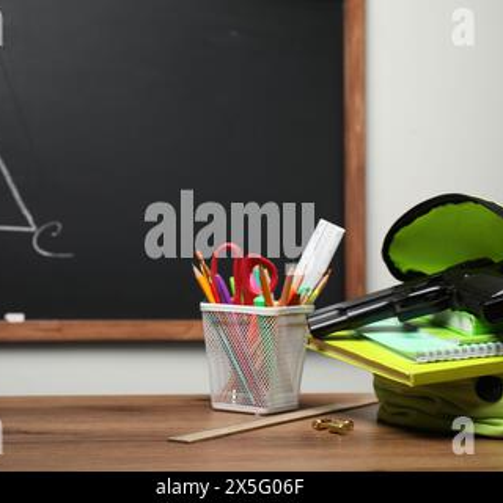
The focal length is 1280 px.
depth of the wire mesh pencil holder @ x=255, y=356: 1209 mm
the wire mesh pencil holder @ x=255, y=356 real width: 91 mm
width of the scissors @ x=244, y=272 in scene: 65 mm
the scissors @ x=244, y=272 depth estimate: 1234 mm
